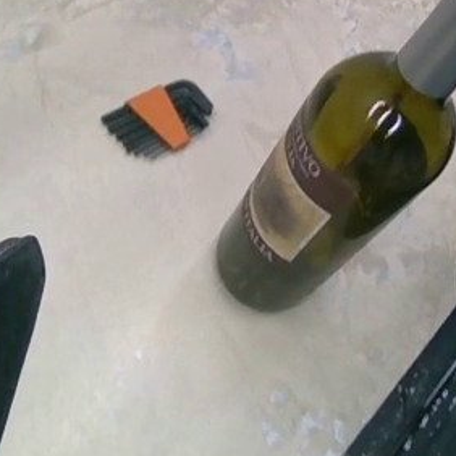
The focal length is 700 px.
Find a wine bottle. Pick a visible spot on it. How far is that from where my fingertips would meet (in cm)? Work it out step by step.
Where the fingertips would meet: at (249, 253), depth ~ 14.8 cm
Wine bottle: at (363, 151), depth ~ 31.5 cm
Forward = object depth - fingertip depth = 31.5 - 14.8 = 16.7 cm
Right of the fingertips ~ 4.3 cm
Down from the fingertips ~ -1.8 cm
Distance = sqrt(forward**2 + right**2 + down**2) = sqrt(16.7**2 + 4.3**2 + (-1.8)**2) = 17.3 cm
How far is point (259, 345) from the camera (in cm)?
44.9
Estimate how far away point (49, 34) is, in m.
0.522
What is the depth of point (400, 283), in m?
0.511
